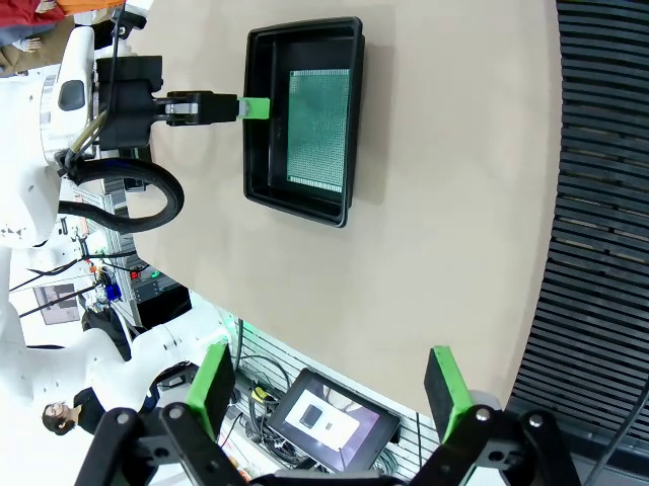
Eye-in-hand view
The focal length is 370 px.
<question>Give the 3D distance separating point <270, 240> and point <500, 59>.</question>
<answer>13.7 inches</answer>
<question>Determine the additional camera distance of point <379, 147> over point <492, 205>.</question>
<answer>2.2 inches</answer>
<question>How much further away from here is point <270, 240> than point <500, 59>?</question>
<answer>9.9 inches</answer>
